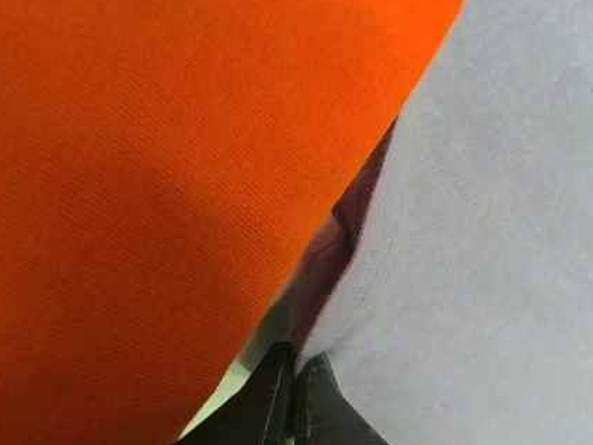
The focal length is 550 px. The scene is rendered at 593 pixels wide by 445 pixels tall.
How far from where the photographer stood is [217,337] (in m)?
0.108

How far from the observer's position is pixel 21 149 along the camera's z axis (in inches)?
3.81

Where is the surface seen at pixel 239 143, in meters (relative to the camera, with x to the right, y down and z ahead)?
(-0.011, -0.014, 0.104)

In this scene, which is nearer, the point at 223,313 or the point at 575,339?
the point at 223,313

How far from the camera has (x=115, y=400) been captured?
104mm

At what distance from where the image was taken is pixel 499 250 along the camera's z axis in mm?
187

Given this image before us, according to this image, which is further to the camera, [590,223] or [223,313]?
[590,223]

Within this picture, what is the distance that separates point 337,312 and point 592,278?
109 mm

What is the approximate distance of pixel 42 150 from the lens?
97 millimetres

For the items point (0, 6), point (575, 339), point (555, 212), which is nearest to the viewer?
point (0, 6)

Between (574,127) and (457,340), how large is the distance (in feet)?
0.275

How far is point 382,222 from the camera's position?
0.168 m

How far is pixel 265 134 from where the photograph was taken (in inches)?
4.17

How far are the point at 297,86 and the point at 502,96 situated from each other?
89 millimetres

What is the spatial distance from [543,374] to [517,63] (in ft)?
0.409

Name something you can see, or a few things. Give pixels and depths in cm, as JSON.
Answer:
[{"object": "lavender cloth", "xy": [572, 205], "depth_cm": 18.9}]

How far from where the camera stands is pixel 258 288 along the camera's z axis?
0.109 m

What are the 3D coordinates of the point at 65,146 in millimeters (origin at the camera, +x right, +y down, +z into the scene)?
(-40, -13, 98)
